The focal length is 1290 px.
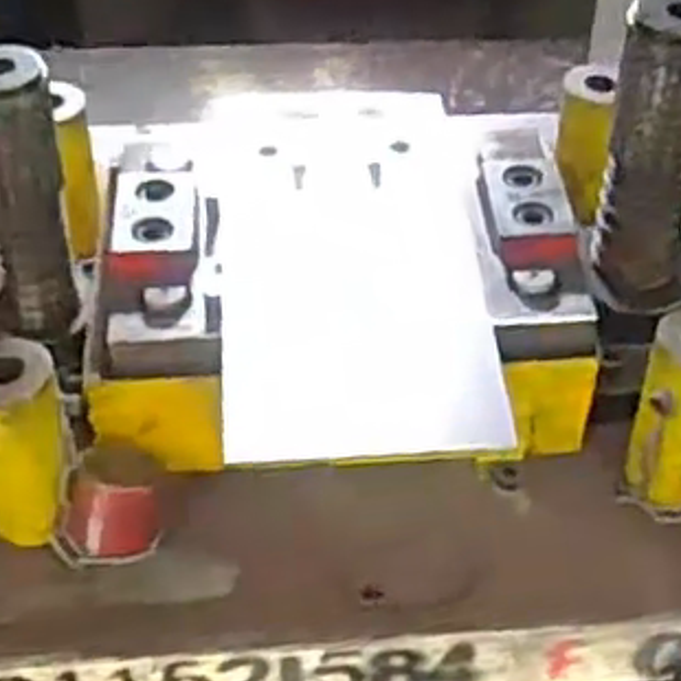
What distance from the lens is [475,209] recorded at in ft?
2.108

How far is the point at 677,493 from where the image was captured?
60.3 cm

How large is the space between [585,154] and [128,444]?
306 millimetres

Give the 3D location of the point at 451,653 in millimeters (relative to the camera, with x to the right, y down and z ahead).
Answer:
(49, 138, 578)

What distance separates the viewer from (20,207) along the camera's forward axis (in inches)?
23.43

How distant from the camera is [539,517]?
0.613 meters

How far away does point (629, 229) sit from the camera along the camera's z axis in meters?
0.640

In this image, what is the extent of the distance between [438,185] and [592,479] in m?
0.166

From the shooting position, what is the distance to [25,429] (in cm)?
54.3

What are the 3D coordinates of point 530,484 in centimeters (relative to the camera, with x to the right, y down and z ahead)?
(9.2, 6.9, 62.4)

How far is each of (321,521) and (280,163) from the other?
187mm

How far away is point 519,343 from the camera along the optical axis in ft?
1.922

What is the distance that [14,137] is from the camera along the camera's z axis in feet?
1.862

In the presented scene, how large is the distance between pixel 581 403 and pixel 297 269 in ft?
0.492

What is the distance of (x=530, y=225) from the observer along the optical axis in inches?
24.45

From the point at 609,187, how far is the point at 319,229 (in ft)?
0.472

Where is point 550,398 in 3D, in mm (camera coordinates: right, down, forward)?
(100, 27, 614)
